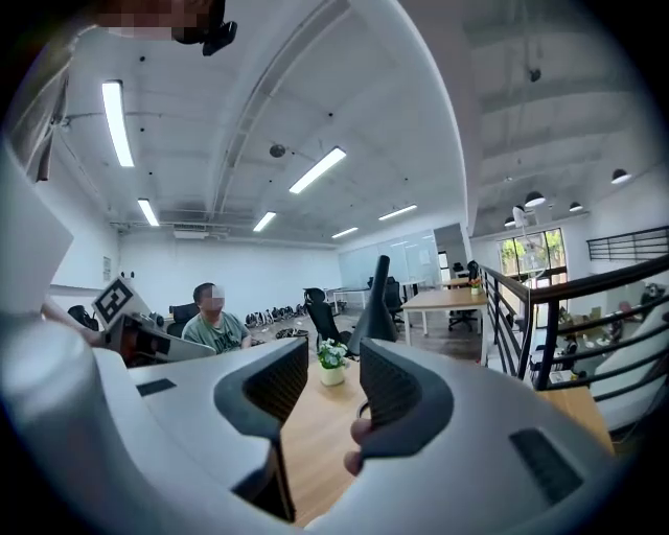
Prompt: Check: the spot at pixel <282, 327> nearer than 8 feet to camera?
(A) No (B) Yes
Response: (A)

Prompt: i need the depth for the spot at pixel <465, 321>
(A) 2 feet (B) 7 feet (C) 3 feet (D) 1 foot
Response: (B)

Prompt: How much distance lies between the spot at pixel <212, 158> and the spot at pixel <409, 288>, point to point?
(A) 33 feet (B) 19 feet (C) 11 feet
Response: (B)

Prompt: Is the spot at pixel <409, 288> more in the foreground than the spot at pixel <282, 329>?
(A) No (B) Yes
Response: (A)

